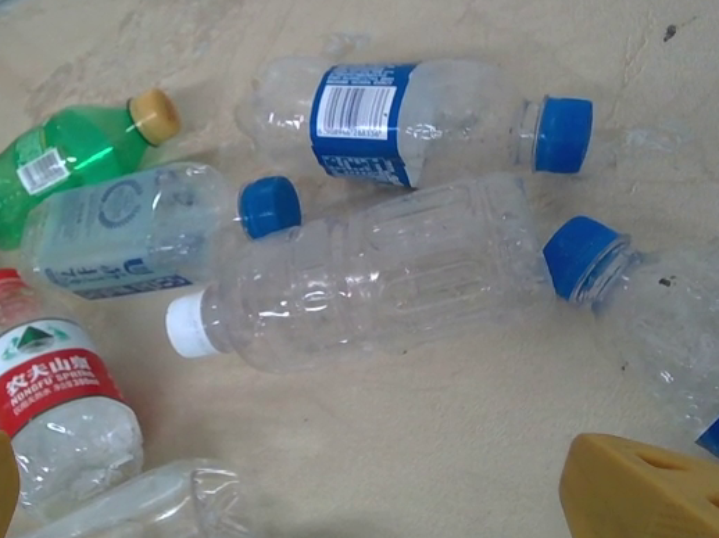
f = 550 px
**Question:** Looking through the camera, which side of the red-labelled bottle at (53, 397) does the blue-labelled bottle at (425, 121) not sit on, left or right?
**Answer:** Left.

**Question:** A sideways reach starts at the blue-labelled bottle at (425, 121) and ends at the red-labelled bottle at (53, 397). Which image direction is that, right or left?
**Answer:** Left.

